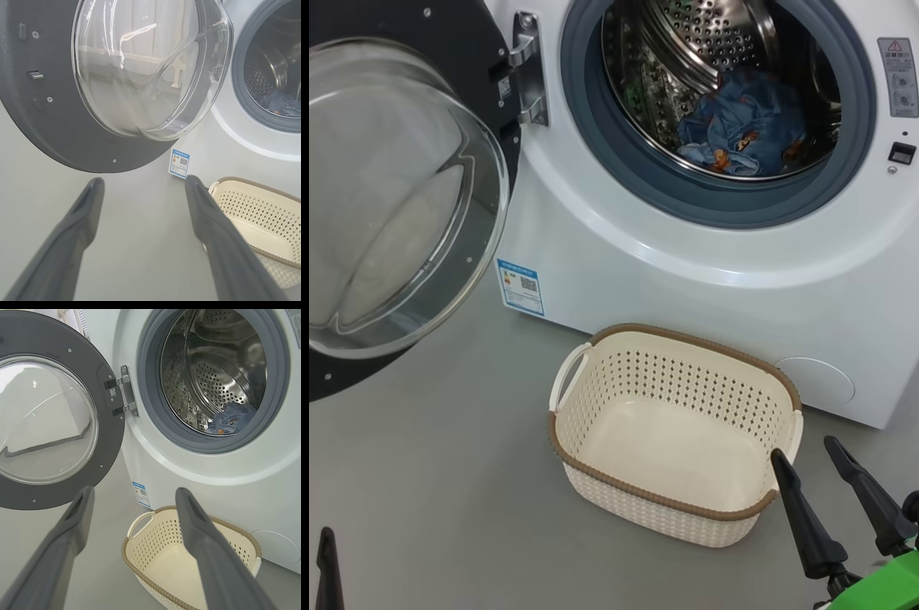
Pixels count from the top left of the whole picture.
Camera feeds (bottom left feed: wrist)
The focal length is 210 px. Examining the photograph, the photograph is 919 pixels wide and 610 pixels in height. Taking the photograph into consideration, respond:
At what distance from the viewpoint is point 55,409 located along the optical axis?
428 millimetres

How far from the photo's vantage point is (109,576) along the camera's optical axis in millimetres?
575

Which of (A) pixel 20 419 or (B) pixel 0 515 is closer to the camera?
(A) pixel 20 419

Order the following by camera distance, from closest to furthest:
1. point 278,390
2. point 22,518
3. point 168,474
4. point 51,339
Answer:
point 278,390, point 51,339, point 168,474, point 22,518

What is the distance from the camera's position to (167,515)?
579mm

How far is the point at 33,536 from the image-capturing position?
2.549 feet

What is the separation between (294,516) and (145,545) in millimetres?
338

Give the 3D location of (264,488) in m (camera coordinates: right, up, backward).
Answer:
(0.221, -0.057, -0.423)

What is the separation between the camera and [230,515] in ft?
1.685

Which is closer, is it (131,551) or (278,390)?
(278,390)

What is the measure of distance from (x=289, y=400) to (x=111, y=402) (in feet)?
1.186

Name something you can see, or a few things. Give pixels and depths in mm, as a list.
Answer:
- steel drum [216,372]: 664 mm

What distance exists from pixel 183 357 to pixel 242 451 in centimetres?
37.4

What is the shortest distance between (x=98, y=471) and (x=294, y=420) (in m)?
0.435

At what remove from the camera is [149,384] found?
20.10 inches

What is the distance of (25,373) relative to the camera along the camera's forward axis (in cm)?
38.1

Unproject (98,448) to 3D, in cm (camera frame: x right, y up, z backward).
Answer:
(-13.6, 2.8, -52.7)

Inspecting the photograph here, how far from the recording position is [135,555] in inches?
20.26
